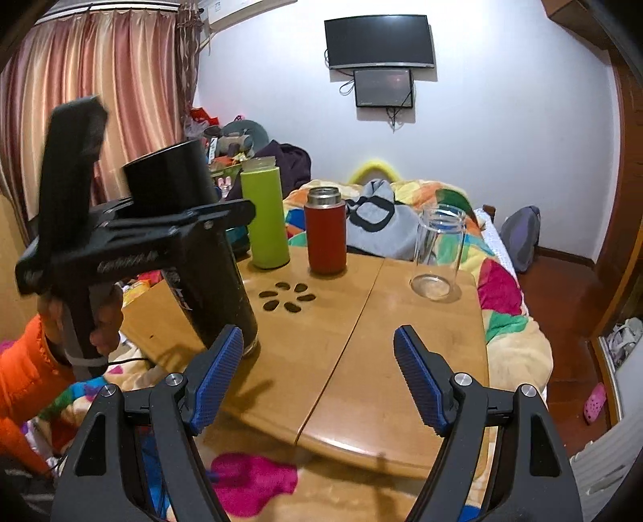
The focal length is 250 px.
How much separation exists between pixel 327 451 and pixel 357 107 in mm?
1878

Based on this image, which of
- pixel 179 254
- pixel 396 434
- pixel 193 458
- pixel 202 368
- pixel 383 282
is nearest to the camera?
pixel 193 458

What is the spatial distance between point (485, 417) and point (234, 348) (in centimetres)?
10.3

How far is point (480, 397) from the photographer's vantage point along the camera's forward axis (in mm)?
61

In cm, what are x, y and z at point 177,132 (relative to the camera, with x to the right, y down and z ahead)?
(-121.8, -117.9, 170.8)

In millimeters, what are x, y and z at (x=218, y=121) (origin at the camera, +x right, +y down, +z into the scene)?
(-908, -1359, 1912)

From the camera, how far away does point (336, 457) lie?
152 millimetres

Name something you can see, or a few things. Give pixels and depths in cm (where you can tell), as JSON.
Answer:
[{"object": "tall black cup", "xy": [218, 292], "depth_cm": 18.3}, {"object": "wooden table", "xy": [362, 341], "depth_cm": 25.8}, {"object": "green bottle", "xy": [265, 213], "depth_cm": 37.1}, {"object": "red flask", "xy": [326, 233], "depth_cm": 35.4}, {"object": "empty clear glass", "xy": [438, 253]}]

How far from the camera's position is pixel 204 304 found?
18.0 cm

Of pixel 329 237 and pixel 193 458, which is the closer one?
pixel 193 458

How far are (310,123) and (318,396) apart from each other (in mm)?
1920

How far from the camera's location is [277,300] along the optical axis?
33.4 cm

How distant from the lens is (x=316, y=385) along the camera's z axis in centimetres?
21.1

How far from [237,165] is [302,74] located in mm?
879

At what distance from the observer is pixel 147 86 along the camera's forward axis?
1206 mm

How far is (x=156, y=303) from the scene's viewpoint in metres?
0.34

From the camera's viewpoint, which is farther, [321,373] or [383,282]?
[383,282]

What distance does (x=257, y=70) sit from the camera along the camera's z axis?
1.54m
